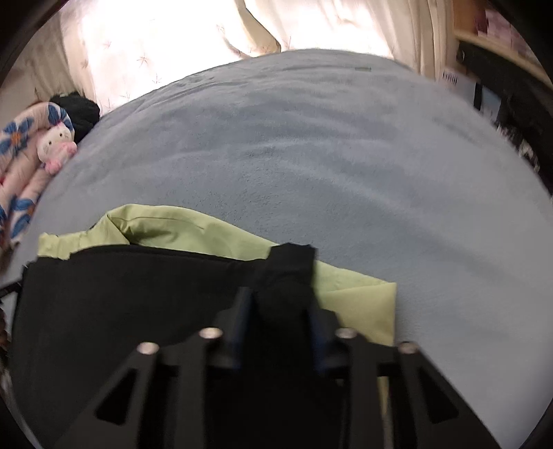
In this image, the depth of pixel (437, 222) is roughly 0.136 m.
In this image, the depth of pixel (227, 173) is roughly 0.202 m.
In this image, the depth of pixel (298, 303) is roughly 0.112 m.
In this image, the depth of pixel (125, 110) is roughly 0.581 m.
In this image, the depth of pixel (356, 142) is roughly 0.202 m.
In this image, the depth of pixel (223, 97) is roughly 0.333 m.
